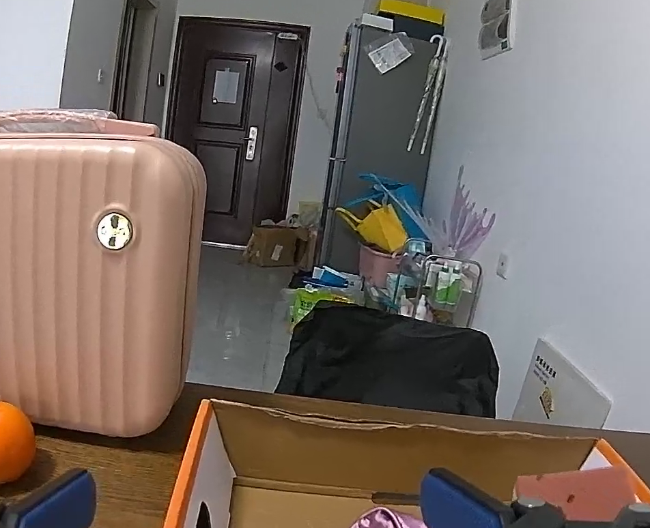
Operator: How distant is the spot at (401, 292) from the spot at (155, 92)? Use centimeters. Reply in plain English.
Robot: They're about 284.8 cm apart.
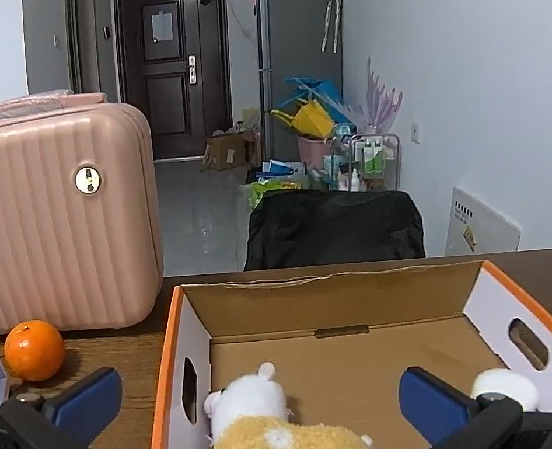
Operator: How distant is the spot at (269, 72) from the spot at (499, 18)? Use centimeters. Reply in plain English.
Robot: They're about 187.8 cm apart.
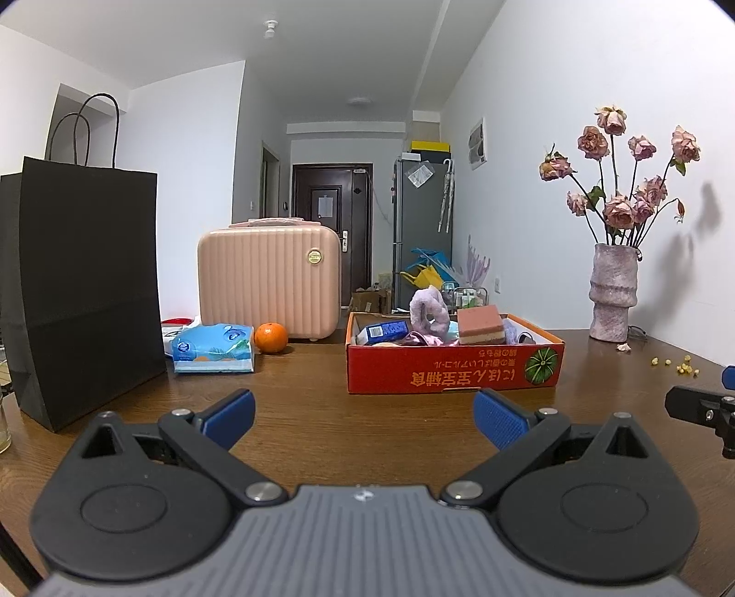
Operator: How distant is the spot at (593, 450) from the spot at (319, 446)? Use centimeters. Reply in plain English.
Robot: They're about 30.3 cm apart.
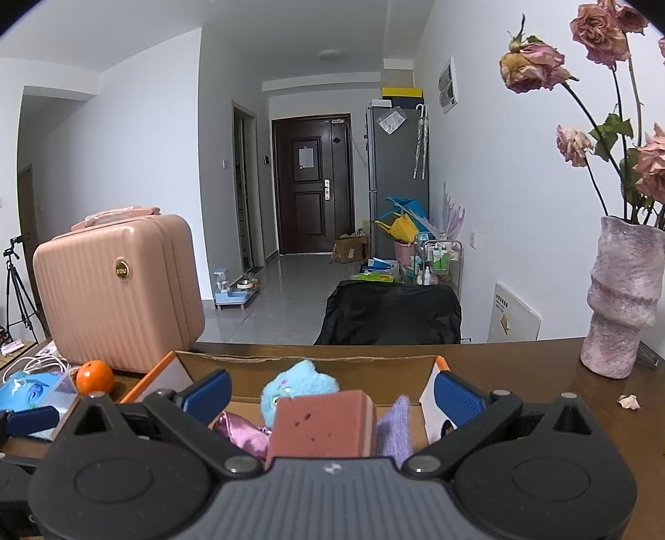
Operator: How distant is the spot at (445, 59) from the spot at (144, 78)? Use centimeters. Reply in plain English.
Robot: They're about 259.7 cm apart.
